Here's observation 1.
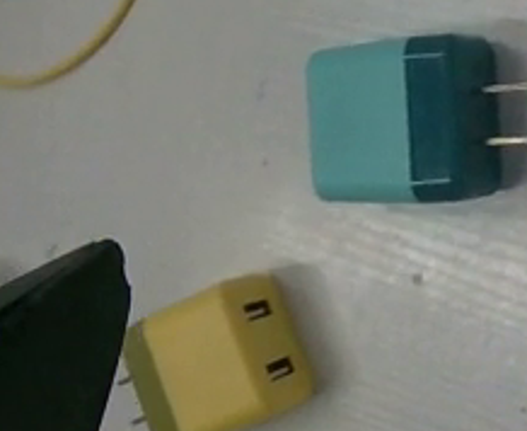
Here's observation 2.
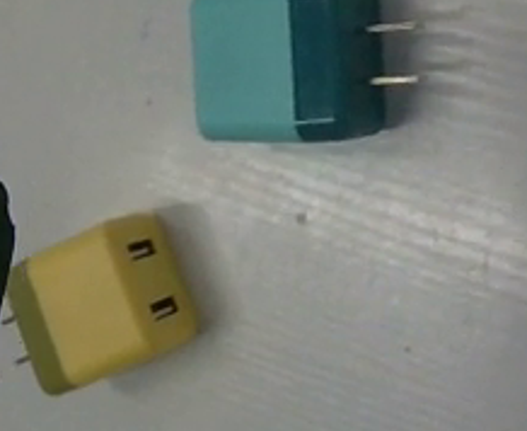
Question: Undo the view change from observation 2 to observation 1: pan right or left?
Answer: Right

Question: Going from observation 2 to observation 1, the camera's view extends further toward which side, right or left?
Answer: Left

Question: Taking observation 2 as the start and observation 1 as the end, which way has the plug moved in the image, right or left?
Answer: Right

